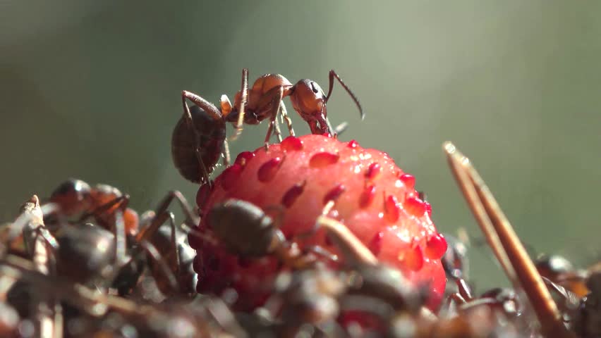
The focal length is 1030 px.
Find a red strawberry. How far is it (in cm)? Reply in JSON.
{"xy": [306, 198], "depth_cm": 4.6}
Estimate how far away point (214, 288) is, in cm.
4.6
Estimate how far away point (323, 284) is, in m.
0.039
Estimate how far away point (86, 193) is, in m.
0.053
